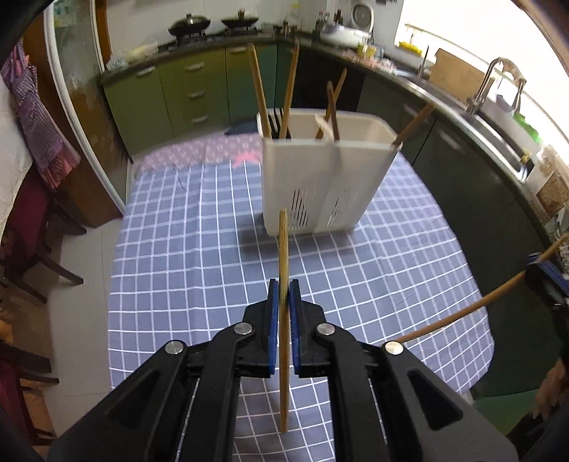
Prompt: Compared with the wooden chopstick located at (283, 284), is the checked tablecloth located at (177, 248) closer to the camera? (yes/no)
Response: No

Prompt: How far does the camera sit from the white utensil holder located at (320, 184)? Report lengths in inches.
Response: Around 8.7 in

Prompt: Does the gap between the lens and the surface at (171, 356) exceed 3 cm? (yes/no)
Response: Yes

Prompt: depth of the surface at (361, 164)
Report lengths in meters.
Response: Around 0.200 m

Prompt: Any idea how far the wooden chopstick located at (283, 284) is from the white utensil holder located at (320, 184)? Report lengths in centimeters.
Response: Around 13.1 cm

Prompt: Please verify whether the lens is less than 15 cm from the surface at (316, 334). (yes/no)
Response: Yes

